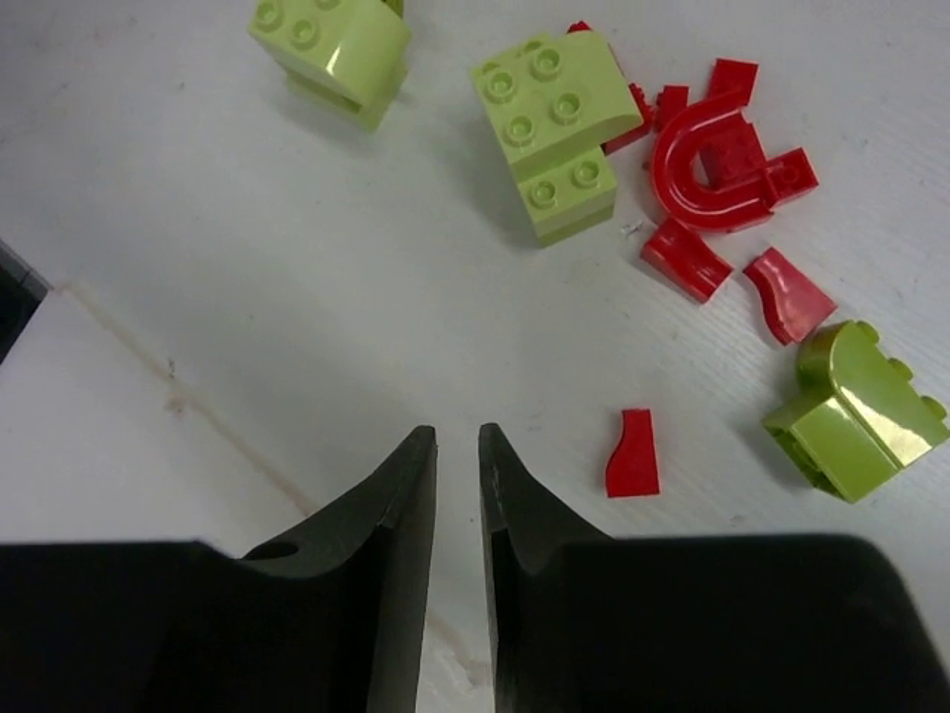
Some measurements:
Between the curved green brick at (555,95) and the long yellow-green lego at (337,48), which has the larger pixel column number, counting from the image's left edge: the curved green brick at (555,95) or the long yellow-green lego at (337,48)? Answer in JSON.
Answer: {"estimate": "the curved green brick"}
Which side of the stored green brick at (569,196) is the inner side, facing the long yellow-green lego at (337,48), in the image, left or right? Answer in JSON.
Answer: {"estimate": "left"}
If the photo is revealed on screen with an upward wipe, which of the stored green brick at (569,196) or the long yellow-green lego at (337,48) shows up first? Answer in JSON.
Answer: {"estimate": "the stored green brick"}
